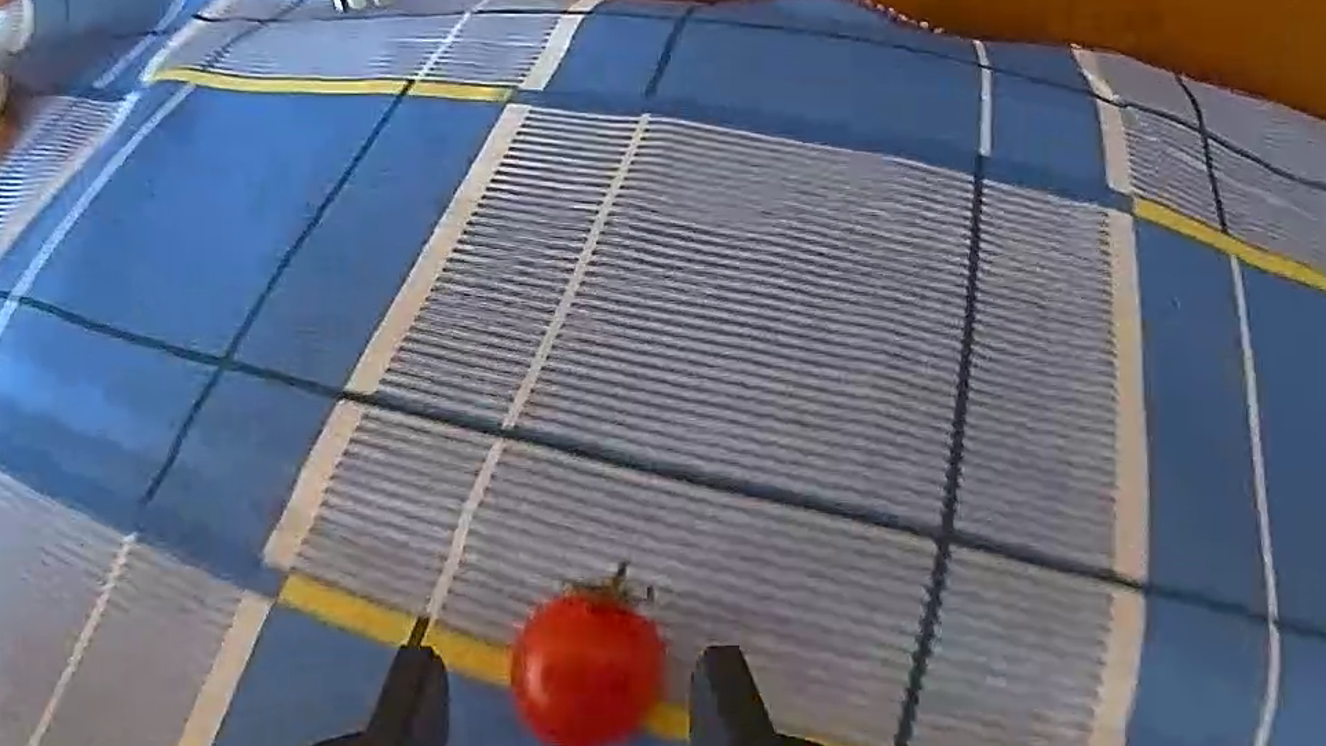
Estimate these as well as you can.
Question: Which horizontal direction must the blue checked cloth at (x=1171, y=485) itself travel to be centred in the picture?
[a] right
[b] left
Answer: [b]

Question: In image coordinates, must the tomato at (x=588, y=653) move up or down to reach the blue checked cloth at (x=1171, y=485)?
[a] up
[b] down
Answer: [a]

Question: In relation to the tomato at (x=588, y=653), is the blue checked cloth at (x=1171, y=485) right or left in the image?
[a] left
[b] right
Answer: [b]

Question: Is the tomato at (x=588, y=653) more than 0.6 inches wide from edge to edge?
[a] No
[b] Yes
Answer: [b]

